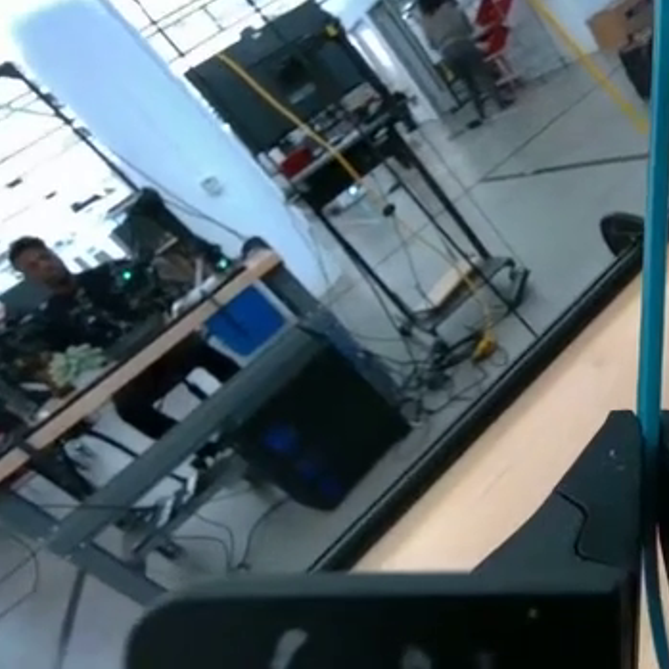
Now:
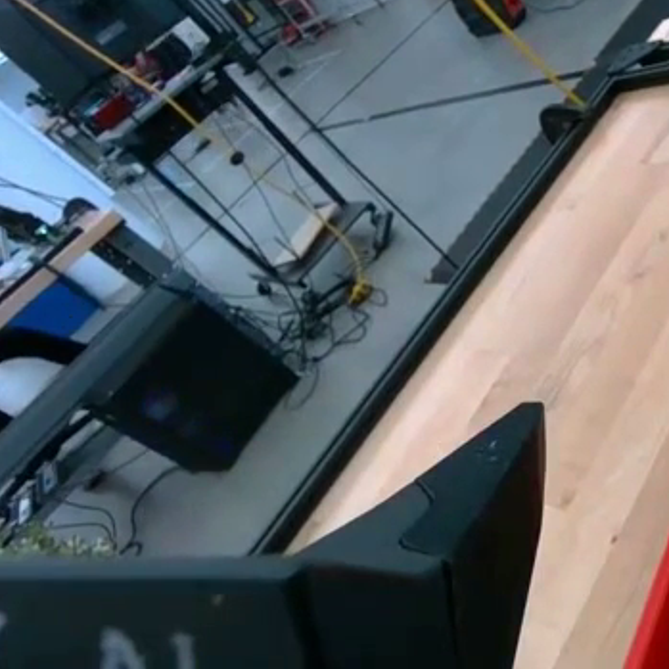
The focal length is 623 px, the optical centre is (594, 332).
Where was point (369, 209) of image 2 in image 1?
[508, 265]
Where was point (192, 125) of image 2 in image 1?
[354, 178]
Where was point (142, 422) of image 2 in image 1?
[263, 452]
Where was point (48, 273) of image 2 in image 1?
[211, 305]
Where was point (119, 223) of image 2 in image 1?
[278, 264]
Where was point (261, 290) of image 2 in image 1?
[403, 332]
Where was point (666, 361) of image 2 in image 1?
out of view
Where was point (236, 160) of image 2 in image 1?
[388, 211]
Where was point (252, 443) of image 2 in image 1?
[357, 487]
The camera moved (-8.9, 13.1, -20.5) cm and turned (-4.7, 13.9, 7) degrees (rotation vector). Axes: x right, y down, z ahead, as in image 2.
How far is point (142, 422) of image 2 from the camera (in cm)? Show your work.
In image 1: (263, 452)
Lens distortion: too large to triangulate
Depth by eye ≈ 214.6 cm
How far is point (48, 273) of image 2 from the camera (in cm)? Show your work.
In image 1: (211, 305)
Lens distortion: too large to triangulate
Depth by eye ≈ 206.6 cm
